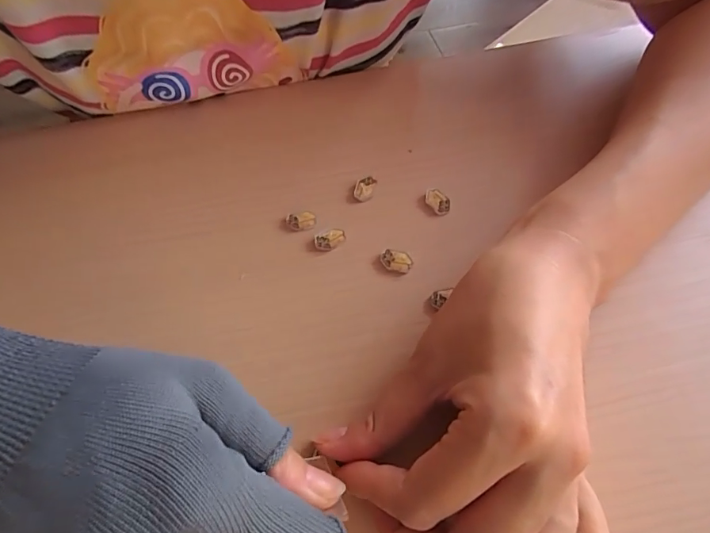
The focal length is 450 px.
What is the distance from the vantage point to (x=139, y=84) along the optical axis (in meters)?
0.262

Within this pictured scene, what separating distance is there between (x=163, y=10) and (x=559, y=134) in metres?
0.232

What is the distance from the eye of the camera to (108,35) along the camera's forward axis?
0.231 meters

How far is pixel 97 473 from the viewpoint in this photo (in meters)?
0.122

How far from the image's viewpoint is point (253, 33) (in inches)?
9.87

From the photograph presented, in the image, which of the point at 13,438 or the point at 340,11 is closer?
the point at 13,438

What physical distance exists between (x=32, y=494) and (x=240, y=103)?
0.242 meters

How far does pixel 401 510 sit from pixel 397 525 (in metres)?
0.017

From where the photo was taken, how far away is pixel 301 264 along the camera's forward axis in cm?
23.2

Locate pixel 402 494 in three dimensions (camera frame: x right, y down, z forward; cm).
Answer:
(1.5, 7.3, 14.3)

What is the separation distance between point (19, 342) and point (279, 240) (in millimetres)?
121

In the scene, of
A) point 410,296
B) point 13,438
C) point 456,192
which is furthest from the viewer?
point 456,192

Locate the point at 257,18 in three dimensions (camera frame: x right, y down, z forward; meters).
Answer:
(-0.053, -0.136, 0.246)

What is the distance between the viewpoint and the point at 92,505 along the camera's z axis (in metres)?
0.120

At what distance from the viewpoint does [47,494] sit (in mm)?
123

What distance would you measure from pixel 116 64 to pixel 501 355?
24.7cm

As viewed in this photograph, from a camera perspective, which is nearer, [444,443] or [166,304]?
[444,443]

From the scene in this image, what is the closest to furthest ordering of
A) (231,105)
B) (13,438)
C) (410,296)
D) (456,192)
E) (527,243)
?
(13,438) → (527,243) → (410,296) → (456,192) → (231,105)

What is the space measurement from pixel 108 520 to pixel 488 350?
119 millimetres

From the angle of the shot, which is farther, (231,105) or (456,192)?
(231,105)

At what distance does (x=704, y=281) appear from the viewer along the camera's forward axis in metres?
0.219

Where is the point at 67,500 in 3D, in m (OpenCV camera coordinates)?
(-0.078, 0.063, 0.121)

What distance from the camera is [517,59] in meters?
0.314
